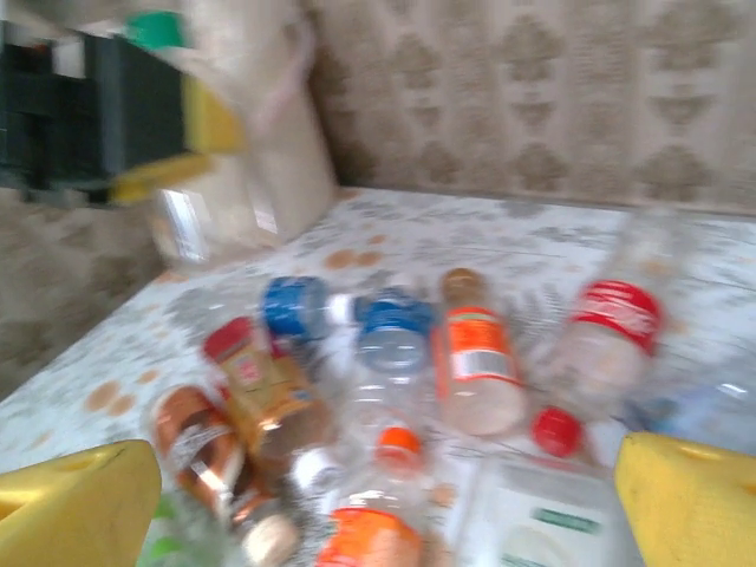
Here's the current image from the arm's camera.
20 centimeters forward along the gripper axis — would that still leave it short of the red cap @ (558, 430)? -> no
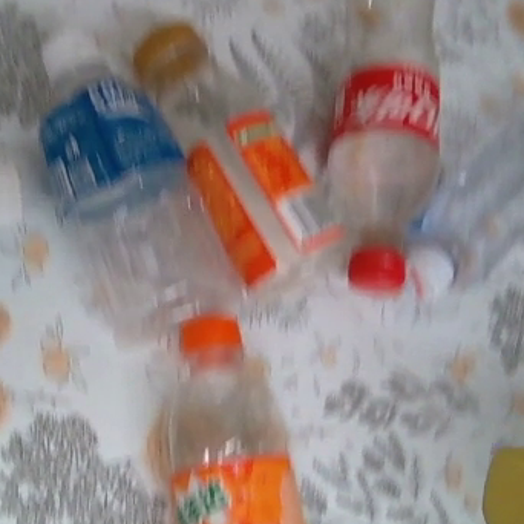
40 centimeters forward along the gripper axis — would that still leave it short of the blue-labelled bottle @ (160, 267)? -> no
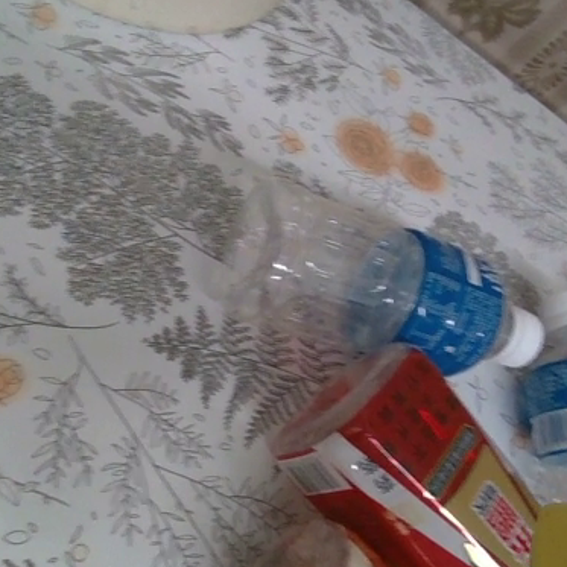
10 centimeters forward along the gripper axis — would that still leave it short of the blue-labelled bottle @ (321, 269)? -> yes
